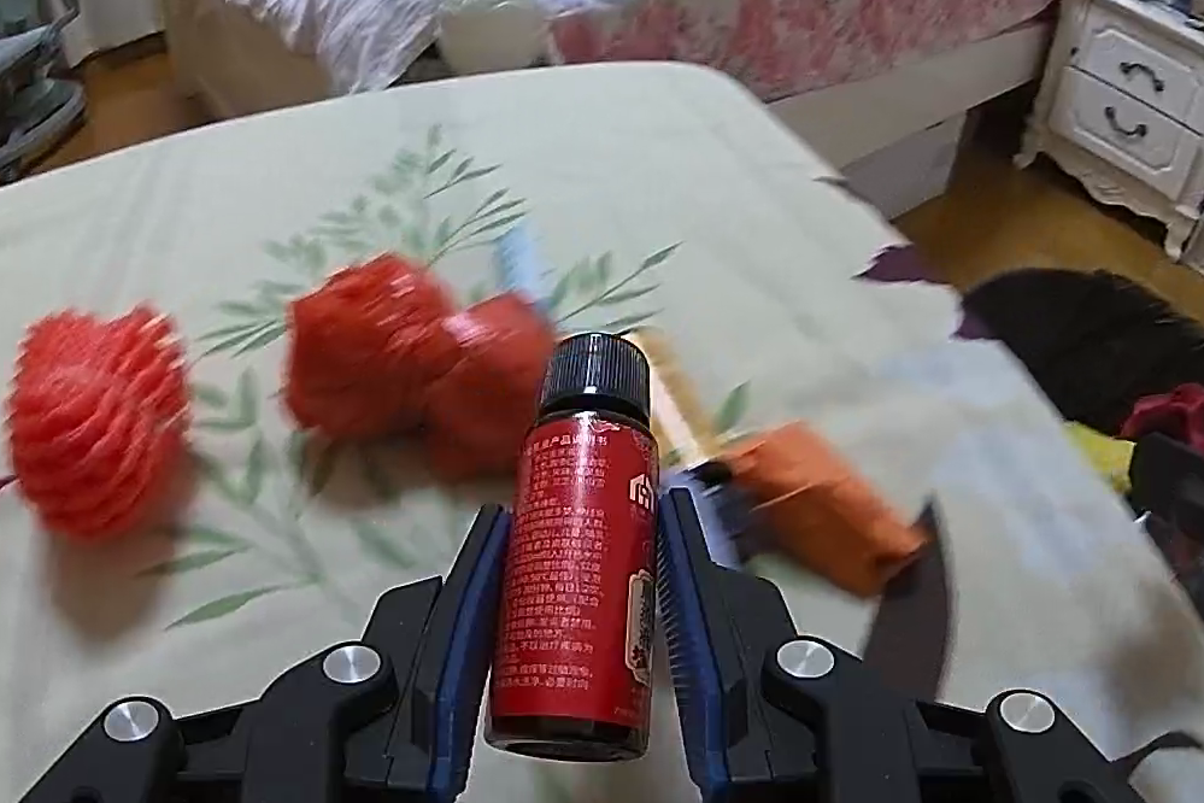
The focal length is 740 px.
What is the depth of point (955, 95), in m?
1.282
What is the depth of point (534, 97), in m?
0.383
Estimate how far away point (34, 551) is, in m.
0.168
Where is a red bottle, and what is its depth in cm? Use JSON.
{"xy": [575, 604], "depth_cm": 9.5}
